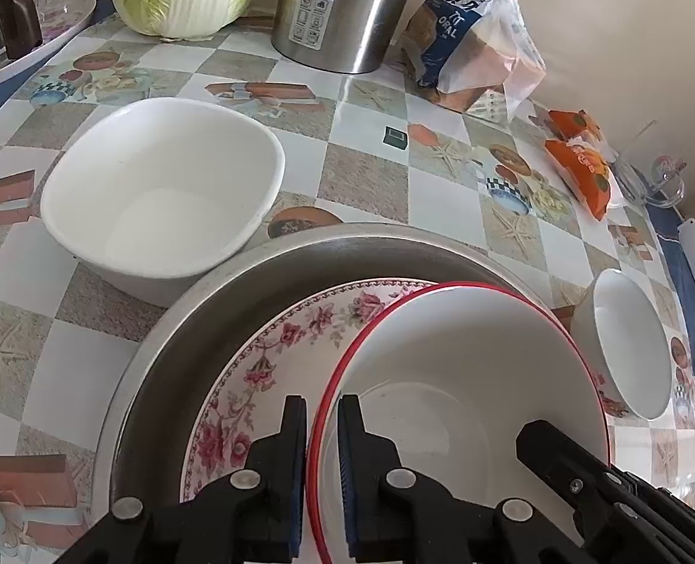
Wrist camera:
Find the real distance, not the image one, between the spot at pixel x=640, y=335 and the spot at pixel x=119, y=142. [centimetres] Answer in a sentence.
=> The direct distance between the spot at pixel x=640, y=335 and the spot at pixel x=119, y=142 works out to 38.8cm.
Tell me the distance between the spot at pixel x=310, y=367 and the spot at pixel x=130, y=192. [centimetres] Answer in a sentence.
=> The distance of the spot at pixel x=310, y=367 from the spot at pixel x=130, y=192 is about 15.8cm.
The spot at pixel x=310, y=367 is how far from the camera, in centimetres? Answer in a sentence.
=> The distance between the lens and the spot at pixel x=310, y=367 is 15.2cm.
which one closer to camera, the spot at pixel x=259, y=285 or the spot at pixel x=640, y=335? Answer in a sentence.
=> Weighing the spot at pixel x=259, y=285 against the spot at pixel x=640, y=335 for camera distance, the nearer is the spot at pixel x=259, y=285.
Estimate how far from the lens the spot at pixel x=130, y=192 is. [centimetres] Answer in a sentence.
=> The spot at pixel x=130, y=192 is at a depth of 20.2cm.
